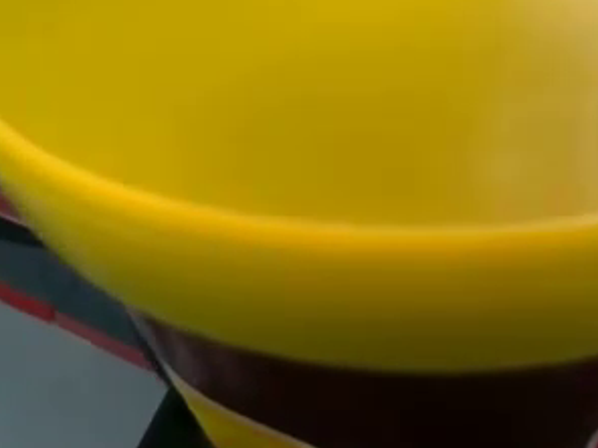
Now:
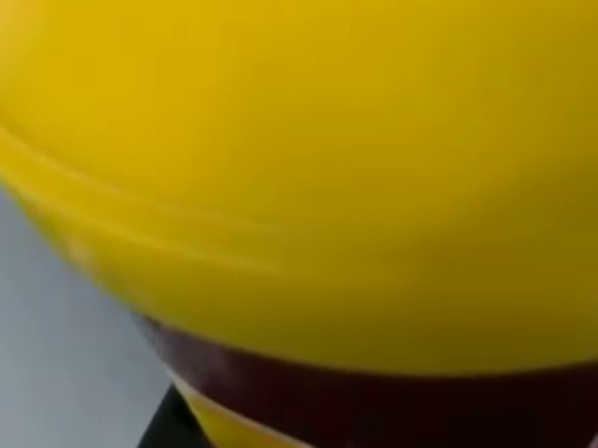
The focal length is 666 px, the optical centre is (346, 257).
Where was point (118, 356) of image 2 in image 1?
out of view
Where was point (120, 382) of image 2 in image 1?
out of view
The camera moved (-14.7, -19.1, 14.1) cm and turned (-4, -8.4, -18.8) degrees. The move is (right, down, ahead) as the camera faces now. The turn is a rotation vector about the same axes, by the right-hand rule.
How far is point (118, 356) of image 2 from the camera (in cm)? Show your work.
Same point in image 1: out of view, so can't triangulate
Estimated depth ≈ 126.1 cm
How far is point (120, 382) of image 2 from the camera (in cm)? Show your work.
Same point in image 1: out of view, so can't triangulate
Estimated depth ≈ 123.6 cm
